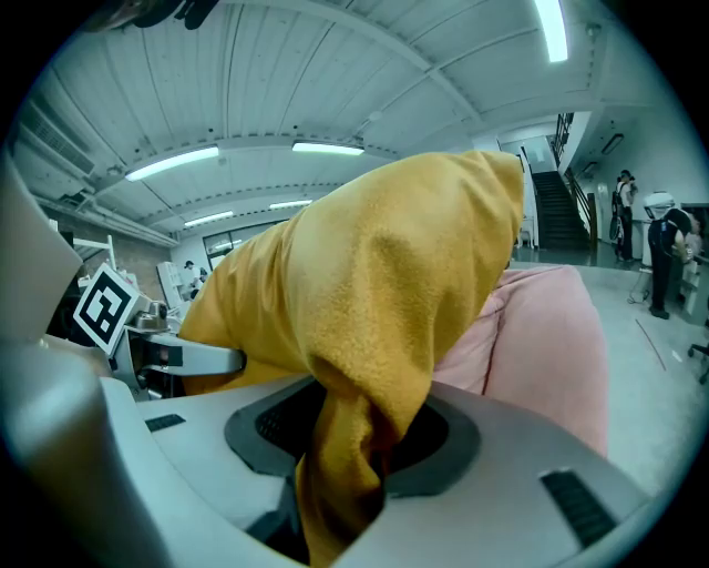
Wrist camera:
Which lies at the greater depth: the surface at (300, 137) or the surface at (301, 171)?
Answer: The surface at (301, 171)
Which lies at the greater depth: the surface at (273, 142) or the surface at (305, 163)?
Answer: The surface at (305, 163)
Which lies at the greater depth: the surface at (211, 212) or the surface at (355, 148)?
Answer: The surface at (211, 212)
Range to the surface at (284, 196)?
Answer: 3.95 meters
